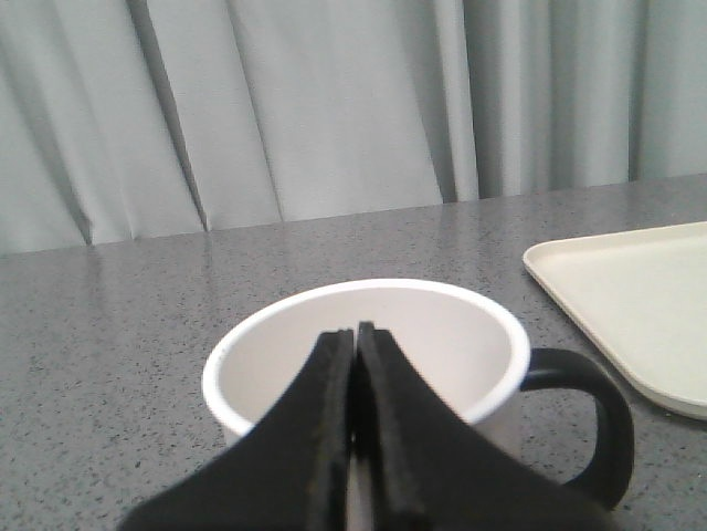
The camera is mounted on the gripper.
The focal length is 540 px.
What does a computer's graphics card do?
It processes and produces the images shown on the screen.
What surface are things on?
They are on a grey speckled surface.
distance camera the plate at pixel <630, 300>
0.349 metres
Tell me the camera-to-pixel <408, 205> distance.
0.636 metres
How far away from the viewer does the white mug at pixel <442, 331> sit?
0.193 metres
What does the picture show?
A white mug with a black handle stands in front of dark gripper fingers, with a cream tray or plate to the right and pale curtains behind.
